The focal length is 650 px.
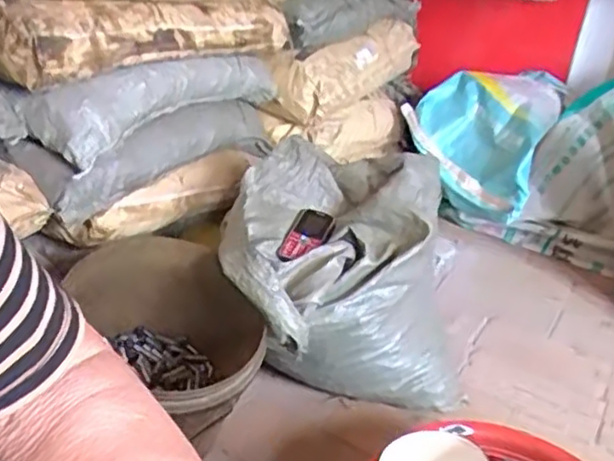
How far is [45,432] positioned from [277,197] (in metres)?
0.731

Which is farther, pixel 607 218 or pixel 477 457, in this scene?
pixel 607 218

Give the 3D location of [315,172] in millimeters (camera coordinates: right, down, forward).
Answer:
(13, -93, 1040)

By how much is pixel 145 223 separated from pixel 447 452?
1.819 ft

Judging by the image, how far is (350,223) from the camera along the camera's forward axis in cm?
97.4

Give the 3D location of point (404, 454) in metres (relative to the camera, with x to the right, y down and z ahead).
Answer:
(0.123, 0.283, 0.824)

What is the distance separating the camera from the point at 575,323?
4.559 ft

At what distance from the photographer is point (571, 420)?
1.094 meters

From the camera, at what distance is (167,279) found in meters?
0.936

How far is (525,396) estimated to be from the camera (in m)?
1.131

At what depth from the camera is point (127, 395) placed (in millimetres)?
324

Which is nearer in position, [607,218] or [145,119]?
[145,119]

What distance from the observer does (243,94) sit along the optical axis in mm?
1173

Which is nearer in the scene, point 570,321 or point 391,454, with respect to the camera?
point 391,454

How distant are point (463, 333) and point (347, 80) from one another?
54.5 cm

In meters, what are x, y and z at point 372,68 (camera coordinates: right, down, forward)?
(0.134, -0.329, 1.324)

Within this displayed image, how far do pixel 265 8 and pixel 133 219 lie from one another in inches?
17.09

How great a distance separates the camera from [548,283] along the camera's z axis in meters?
1.430

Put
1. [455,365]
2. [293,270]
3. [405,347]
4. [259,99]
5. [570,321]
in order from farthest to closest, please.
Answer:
1. [570,321]
2. [259,99]
3. [455,365]
4. [405,347]
5. [293,270]

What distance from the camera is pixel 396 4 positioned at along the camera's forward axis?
4.767 feet

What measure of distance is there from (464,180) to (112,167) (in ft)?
2.523

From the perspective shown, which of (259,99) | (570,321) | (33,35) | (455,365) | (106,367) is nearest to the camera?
(106,367)

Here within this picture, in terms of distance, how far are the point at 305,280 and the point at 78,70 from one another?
0.413 meters
